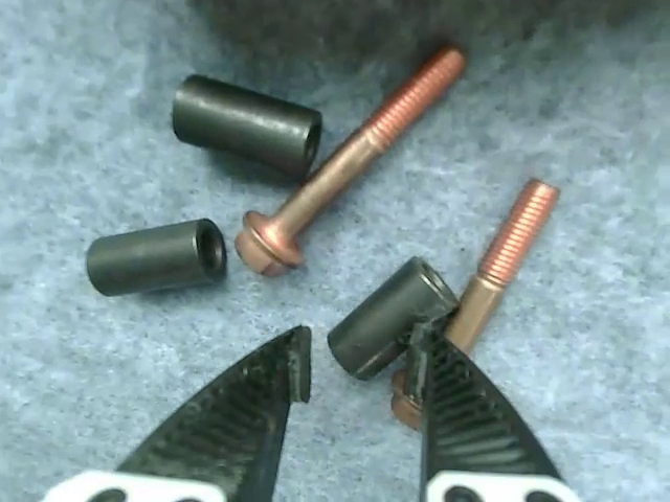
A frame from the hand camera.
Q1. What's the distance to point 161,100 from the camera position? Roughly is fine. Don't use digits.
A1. thirteen centimetres

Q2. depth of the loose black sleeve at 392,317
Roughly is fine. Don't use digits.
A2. twelve centimetres

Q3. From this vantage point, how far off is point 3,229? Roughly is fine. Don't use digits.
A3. fifteen centimetres

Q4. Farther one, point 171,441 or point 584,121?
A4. point 584,121

